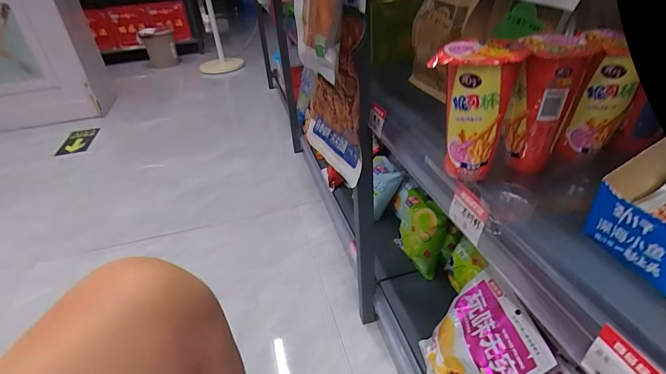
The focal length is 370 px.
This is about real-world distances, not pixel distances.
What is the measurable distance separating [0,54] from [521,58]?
216.5 centimetres

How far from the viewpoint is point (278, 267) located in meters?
1.045

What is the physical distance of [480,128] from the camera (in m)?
0.314

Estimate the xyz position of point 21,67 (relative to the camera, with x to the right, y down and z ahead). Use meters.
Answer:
(-1.437, -0.551, 1.719)

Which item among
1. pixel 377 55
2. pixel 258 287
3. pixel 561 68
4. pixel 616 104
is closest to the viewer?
pixel 561 68

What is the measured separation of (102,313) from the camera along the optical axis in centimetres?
34.8

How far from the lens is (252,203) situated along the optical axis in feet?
4.687

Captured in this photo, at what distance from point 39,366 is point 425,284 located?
657mm

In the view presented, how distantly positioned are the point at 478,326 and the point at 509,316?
4.7cm

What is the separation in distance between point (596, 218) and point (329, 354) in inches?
25.56

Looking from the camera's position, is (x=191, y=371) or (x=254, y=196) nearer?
(x=191, y=371)

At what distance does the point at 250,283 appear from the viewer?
98.9cm

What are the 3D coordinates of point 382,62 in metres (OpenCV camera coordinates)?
(0.092, -0.230, 0.688)

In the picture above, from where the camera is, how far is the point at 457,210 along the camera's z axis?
36.4cm

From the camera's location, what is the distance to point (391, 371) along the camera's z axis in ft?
2.501

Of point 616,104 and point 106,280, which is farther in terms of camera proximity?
point 106,280

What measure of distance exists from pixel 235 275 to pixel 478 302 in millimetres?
678

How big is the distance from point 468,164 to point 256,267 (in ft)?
2.736

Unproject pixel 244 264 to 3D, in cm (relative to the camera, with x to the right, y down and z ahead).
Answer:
(-25.6, 22.6, 107.6)

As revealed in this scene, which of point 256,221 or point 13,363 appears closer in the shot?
point 13,363

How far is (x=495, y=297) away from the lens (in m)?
0.553

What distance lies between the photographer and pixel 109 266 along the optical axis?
0.365m

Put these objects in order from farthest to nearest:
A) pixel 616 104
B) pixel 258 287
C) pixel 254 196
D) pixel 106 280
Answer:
pixel 254 196 → pixel 258 287 → pixel 106 280 → pixel 616 104
